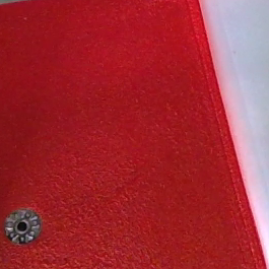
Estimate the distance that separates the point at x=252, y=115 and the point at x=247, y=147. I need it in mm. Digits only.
10
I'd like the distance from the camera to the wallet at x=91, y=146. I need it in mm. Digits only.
113
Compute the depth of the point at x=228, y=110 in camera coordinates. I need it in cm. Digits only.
11.6
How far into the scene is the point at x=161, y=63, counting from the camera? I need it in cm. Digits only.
11.4
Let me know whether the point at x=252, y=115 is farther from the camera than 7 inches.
No
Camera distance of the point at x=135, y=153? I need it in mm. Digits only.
114
